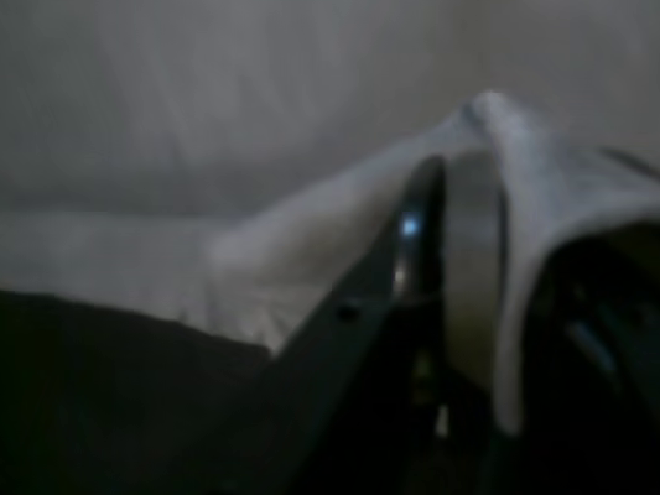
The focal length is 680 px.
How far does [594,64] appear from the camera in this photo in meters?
0.143

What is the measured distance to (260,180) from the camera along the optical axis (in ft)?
0.747

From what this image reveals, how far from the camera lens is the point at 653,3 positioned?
0.132 metres

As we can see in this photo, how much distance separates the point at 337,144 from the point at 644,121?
9.2 centimetres

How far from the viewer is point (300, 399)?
0.238ft

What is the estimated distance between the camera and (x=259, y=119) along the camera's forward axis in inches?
8.79

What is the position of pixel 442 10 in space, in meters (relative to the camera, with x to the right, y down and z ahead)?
(0.029, -0.060, 0.171)

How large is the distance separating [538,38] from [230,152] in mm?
116

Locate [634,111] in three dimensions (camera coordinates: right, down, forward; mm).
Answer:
(66, -30, 138)

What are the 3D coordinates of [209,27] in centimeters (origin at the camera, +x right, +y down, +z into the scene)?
(-3.6, -7.1, 23.5)

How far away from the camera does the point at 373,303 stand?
0.085 metres

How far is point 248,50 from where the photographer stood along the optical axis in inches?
8.77

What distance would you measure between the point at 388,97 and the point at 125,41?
13.2 centimetres

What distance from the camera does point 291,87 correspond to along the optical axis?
0.695 feet

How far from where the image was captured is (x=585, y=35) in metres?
0.144
